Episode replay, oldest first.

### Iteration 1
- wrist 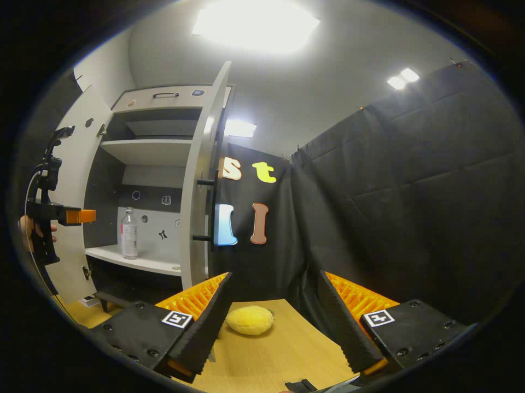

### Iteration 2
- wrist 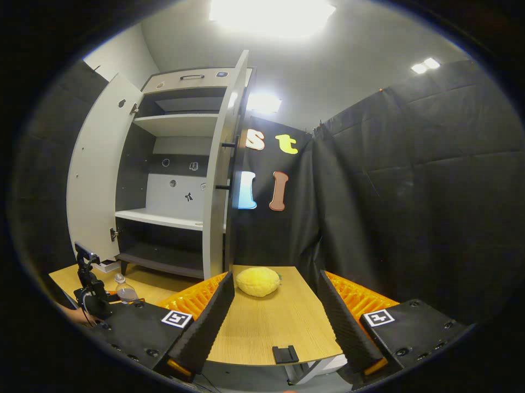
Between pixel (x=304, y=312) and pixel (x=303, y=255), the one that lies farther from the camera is pixel (x=303, y=255).
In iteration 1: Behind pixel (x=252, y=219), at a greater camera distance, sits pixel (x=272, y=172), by 23.7 centimeters.
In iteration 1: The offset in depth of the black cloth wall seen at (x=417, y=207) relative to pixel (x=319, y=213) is -60.7 centimeters.
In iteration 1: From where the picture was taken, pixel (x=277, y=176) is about 139.7 centimeters away.
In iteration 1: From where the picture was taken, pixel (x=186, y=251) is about 23.0 centimeters away.
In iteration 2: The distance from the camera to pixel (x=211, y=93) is 62.0 centimeters.
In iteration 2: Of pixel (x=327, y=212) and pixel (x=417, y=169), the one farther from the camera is pixel (x=327, y=212).
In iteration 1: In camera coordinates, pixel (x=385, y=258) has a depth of 66.0 centimeters.
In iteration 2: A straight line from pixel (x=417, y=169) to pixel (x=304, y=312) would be 89.5 centimeters long.
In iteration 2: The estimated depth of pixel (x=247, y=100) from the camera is 55.6 centimeters.
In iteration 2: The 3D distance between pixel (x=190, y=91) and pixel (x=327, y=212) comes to 118.5 centimeters.
